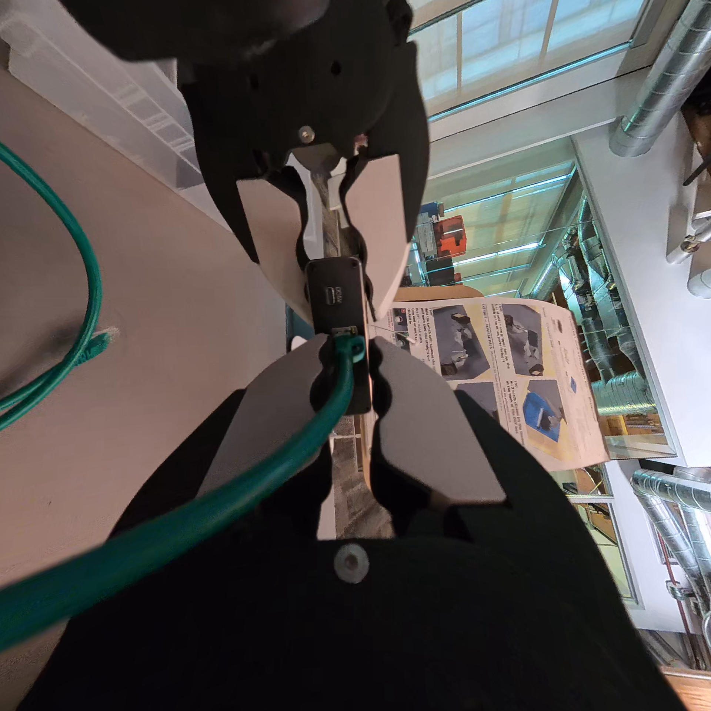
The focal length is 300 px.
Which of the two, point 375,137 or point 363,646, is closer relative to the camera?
point 363,646

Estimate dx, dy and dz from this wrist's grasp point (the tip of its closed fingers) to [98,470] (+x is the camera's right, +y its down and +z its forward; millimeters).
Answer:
(-192, 93, 80)

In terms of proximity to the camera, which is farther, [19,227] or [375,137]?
[19,227]

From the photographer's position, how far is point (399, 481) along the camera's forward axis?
0.069m

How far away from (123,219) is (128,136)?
0.229 feet

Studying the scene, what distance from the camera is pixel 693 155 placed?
243.1 centimetres

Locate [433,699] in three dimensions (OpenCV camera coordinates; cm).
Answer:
(1.0, 4.3, 3.8)

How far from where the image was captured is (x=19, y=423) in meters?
0.188

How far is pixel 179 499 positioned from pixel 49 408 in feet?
0.723

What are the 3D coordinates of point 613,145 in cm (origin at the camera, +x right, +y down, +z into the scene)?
(224.9, -183.2, 260.1)

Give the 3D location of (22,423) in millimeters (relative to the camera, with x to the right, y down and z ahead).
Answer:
(-212, 43, 190)

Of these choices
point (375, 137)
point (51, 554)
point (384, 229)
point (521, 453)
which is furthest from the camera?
point (51, 554)

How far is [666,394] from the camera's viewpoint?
2.169m

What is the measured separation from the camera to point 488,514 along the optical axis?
6.1 centimetres

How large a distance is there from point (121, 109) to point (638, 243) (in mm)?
3399

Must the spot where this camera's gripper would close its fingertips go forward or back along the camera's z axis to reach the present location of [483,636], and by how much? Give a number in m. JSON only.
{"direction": "back", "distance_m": 0.103}

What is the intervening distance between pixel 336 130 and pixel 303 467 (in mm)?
124

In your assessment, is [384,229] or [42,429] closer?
[384,229]

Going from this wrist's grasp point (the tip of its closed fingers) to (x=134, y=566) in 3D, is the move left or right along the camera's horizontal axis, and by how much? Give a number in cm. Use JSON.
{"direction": "left", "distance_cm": 3.4}

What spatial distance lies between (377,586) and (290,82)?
0.151 meters

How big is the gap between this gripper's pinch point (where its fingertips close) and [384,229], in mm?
57

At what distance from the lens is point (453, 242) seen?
160.54 inches

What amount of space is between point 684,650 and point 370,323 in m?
4.876

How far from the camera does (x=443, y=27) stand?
2.291m

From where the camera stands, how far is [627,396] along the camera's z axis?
3.336 metres

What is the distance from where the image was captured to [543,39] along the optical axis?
241.8 cm

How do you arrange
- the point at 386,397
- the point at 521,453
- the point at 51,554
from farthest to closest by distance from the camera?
the point at 51,554 > the point at 386,397 > the point at 521,453
